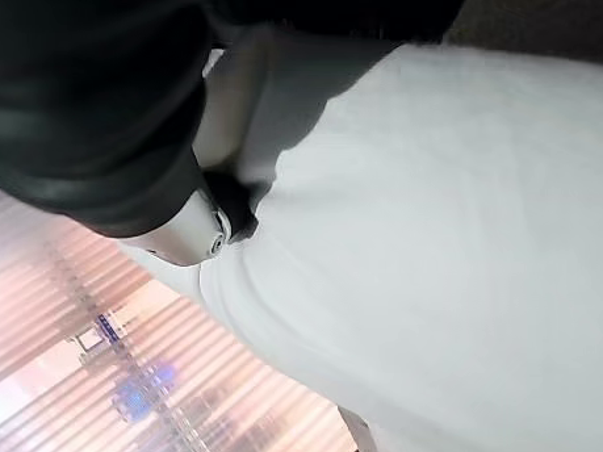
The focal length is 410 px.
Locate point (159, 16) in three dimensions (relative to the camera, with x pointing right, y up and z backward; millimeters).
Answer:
(-20, 30, -60)

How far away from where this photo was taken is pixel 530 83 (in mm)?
89

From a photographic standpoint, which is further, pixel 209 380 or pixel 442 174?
pixel 209 380

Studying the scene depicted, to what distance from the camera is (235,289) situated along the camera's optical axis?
12.7cm

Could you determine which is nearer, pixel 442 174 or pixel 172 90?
pixel 172 90

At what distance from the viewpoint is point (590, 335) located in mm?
82

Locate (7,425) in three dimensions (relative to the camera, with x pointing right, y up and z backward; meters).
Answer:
(-0.757, -0.512, -0.961)

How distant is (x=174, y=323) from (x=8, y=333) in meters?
0.46

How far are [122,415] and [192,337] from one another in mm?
301

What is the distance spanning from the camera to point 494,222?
89mm

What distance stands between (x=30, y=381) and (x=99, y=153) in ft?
4.14

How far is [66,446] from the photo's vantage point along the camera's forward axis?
1.00 metres

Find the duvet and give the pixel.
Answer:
(485, 254)

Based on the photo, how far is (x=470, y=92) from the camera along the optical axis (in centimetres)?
9.3

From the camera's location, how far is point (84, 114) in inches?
2.32

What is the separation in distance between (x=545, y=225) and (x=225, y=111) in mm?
75

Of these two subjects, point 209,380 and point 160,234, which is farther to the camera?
point 209,380

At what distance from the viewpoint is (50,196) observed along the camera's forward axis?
7.1 centimetres
